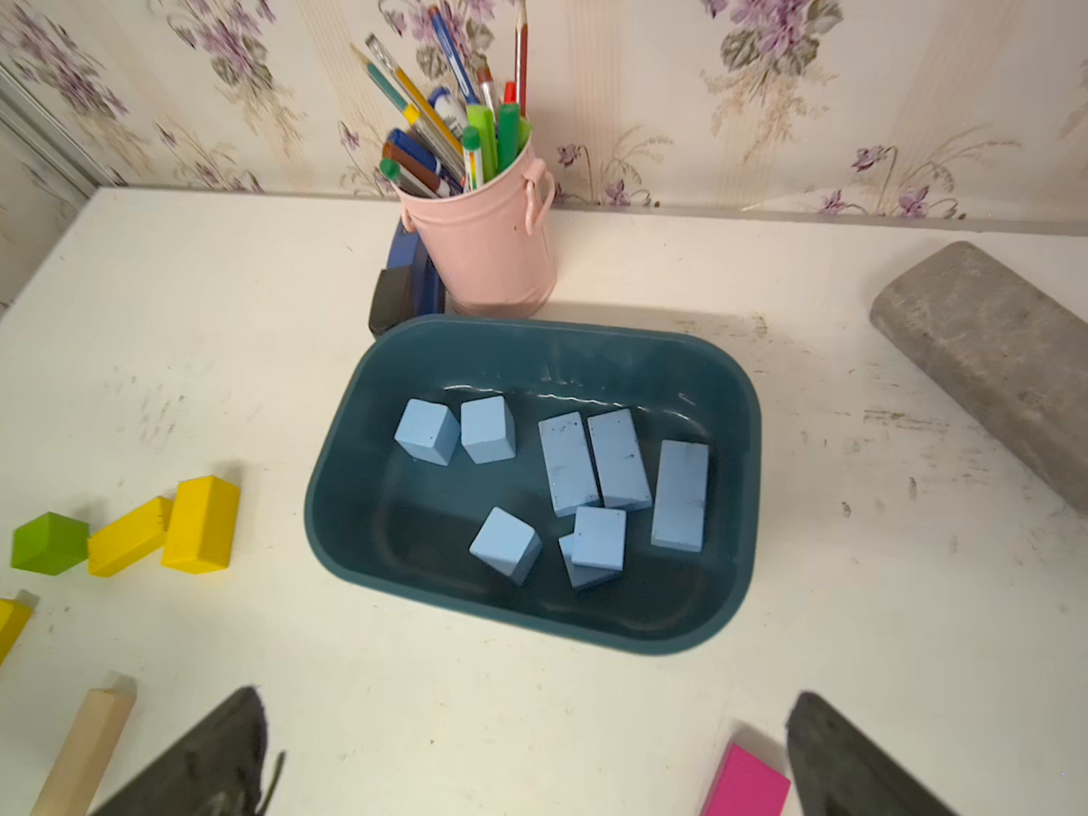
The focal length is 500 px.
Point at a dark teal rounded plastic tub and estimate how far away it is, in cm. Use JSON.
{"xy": [395, 513], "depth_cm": 34.3}
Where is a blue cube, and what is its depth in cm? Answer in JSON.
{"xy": [429, 430], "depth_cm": 33.0}
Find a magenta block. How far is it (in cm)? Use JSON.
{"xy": [743, 807], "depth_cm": 23.3}
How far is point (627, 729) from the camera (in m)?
0.267
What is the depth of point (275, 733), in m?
0.300
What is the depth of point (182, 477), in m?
0.394
